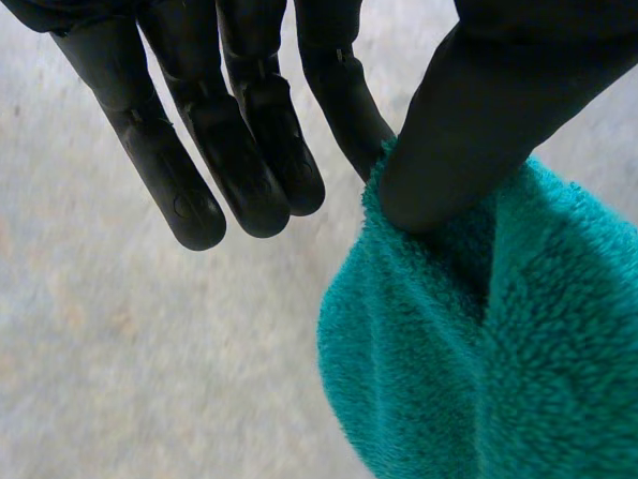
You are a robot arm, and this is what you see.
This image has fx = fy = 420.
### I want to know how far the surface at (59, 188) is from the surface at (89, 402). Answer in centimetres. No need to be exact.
29

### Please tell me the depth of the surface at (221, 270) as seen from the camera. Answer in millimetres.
610

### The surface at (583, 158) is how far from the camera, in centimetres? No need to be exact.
83

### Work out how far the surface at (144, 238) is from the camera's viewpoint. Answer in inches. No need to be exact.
23

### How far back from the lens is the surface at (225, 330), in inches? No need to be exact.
23

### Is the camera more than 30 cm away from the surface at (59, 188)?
yes

